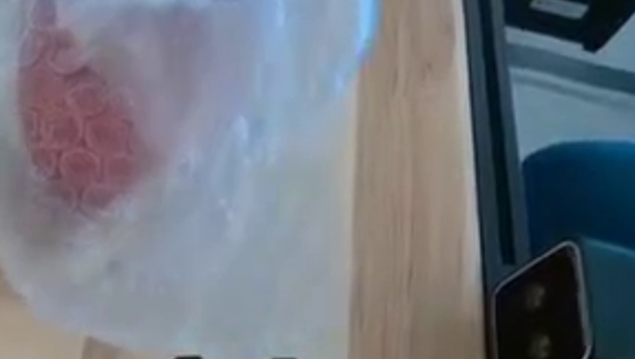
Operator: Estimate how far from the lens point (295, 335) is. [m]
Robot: 0.246
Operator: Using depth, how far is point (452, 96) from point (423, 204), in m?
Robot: 0.064
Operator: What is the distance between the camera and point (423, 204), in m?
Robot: 0.297
